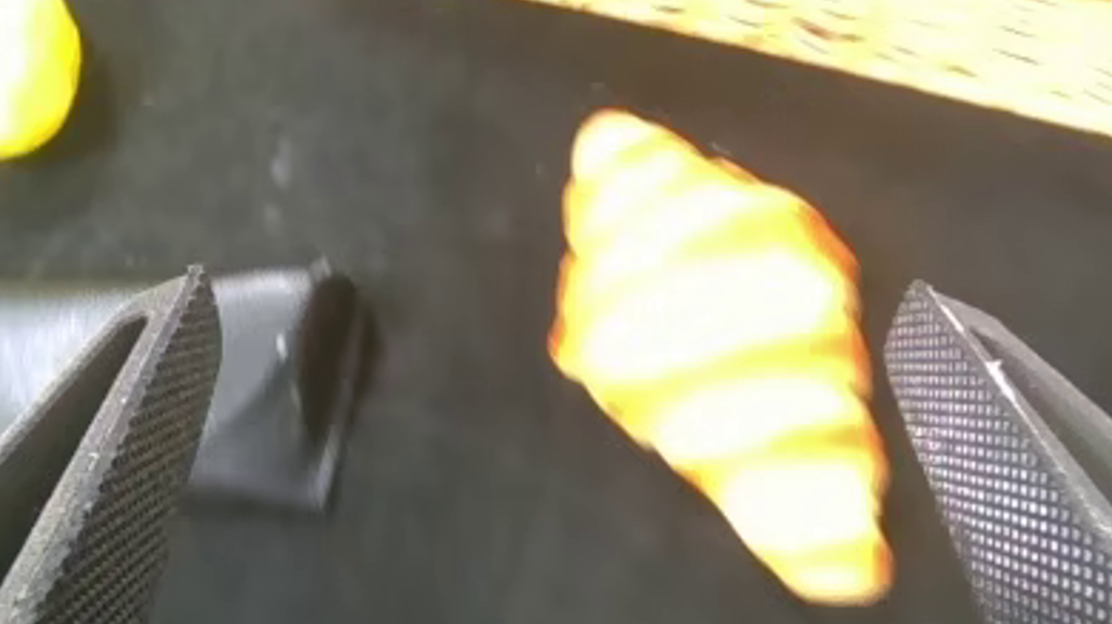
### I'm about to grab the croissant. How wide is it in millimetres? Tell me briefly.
Somewhere near 76 mm.

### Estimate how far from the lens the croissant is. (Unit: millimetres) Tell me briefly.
About 240 mm from the camera.

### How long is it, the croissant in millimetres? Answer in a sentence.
I make the croissant about 123 mm.

